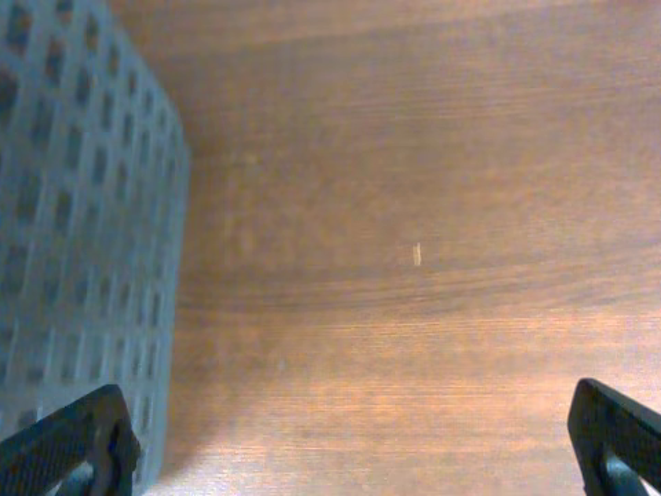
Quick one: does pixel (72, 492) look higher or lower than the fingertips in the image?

Lower

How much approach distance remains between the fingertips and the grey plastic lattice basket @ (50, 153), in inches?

About 5.7 inches

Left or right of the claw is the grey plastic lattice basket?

Left

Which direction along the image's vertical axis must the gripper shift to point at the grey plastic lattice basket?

Up

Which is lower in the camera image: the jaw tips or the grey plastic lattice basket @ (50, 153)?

The jaw tips

